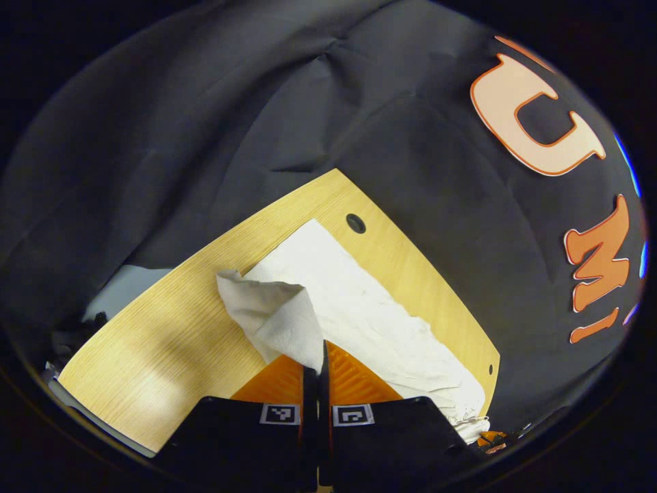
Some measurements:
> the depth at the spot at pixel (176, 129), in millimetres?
approx. 307 millimeters
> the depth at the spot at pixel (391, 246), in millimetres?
approx. 556 millimeters
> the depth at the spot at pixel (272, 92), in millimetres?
approx. 365 millimeters
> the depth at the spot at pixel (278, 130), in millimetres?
approx. 443 millimeters
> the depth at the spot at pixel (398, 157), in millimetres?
approx. 446 millimeters
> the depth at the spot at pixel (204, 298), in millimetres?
approx. 238 millimeters
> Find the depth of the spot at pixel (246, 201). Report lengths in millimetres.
approx. 607 millimeters
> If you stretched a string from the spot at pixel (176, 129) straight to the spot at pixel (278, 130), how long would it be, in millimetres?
approx. 240 millimeters
